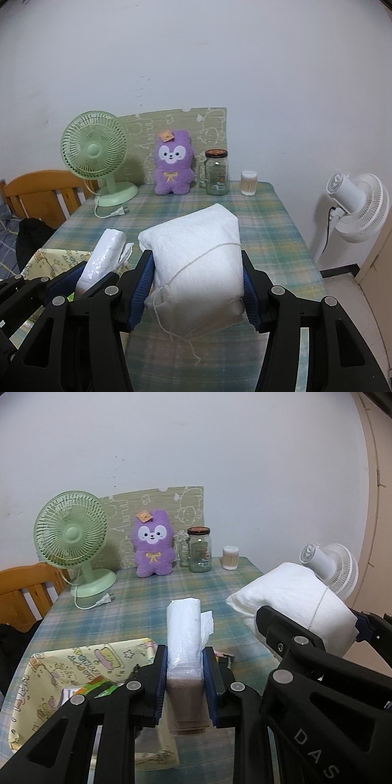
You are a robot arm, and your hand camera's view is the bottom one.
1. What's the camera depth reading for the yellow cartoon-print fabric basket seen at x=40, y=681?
17.2 centimeters.
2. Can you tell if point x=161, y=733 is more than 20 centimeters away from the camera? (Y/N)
N.
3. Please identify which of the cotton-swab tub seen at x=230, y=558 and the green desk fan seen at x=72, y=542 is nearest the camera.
The green desk fan.
